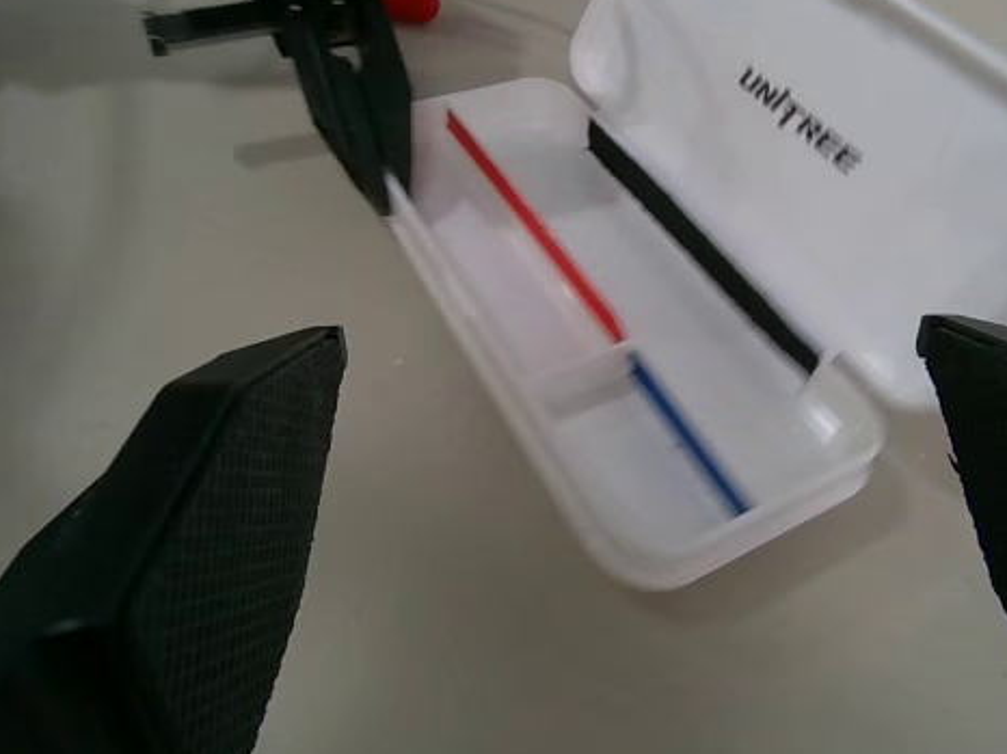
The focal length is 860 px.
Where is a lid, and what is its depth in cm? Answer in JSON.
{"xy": [878, 167], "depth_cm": 24.1}
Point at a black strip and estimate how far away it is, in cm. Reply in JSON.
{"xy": [634, 178], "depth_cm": 32.0}
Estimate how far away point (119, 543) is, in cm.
5.9
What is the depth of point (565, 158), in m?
0.344
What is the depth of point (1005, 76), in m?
0.209
